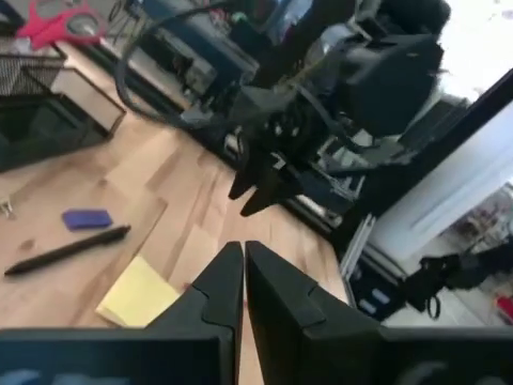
i need the depth for the black pen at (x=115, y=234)
Use mm. A rough figure will do.

374 mm

How far do I need to slide sideways to line up with the black pen? Use mm. A rough figure will do.

116 mm left

How far is the organizer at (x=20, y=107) beyond where the jaws currently end, along the gripper axis? Use mm. A rough figure will do.

334 mm

Estimate how far the organizer sits to the left or right of the gripper tips. Use mm. A rough figure will do.

246 mm left

From the hand camera, give the organizer's vertical offset from the gripper centerline. Use mm. A rough figure will do.

14 mm up

